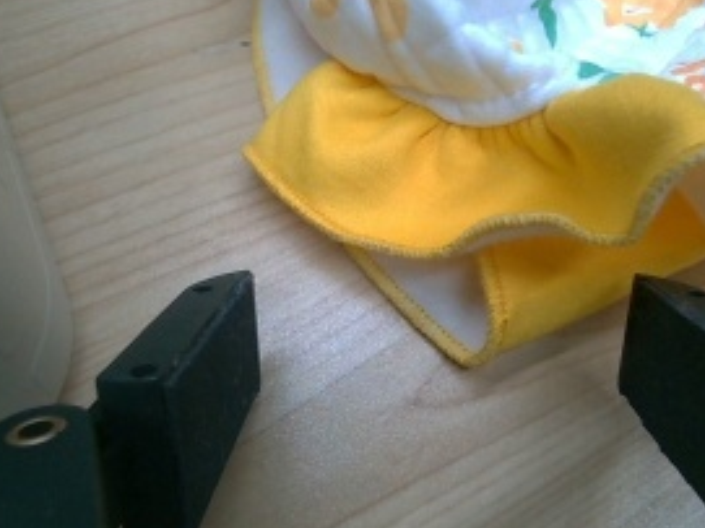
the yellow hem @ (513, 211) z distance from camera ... 4.0 inches.
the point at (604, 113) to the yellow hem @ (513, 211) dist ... 0.9 inches.
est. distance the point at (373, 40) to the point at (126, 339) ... 3.0 inches.
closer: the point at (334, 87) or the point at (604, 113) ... The point at (604, 113).
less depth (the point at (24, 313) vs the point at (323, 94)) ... The point at (24, 313).
